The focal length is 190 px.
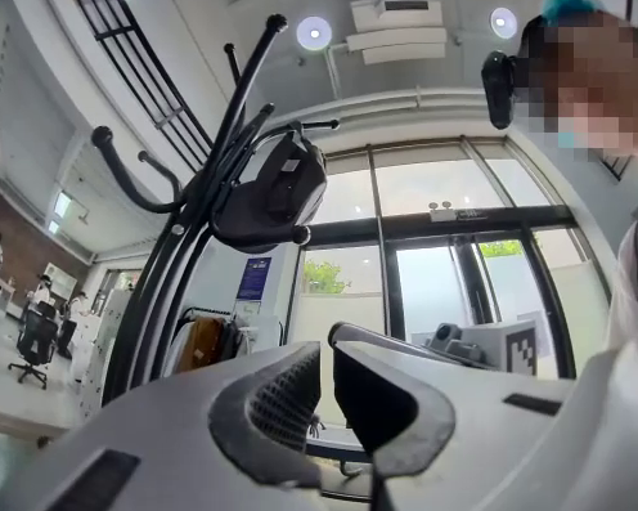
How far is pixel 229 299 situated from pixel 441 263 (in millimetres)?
2079

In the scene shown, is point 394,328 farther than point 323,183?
Yes

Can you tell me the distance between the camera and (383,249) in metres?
1.860

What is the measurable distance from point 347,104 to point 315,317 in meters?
3.101

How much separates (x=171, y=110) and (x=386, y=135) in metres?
3.091

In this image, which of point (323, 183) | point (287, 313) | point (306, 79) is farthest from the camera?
point (306, 79)

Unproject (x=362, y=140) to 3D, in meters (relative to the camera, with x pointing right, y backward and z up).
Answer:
(0.709, -2.867, 1.900)

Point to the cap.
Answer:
[274, 187]

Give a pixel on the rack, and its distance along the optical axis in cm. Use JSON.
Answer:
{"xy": [187, 247], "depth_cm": 17.7}

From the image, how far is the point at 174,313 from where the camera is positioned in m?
0.161

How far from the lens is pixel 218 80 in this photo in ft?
7.659

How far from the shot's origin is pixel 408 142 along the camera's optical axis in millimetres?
2745

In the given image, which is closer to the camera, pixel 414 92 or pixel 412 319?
pixel 412 319

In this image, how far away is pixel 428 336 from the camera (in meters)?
1.395

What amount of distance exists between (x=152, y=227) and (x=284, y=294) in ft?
7.828

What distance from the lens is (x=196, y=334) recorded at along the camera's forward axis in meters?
1.178

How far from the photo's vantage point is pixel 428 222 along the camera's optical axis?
183.5cm

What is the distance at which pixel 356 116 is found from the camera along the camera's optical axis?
2.758 metres

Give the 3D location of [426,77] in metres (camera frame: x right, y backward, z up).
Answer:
(1.971, -2.475, 3.271)
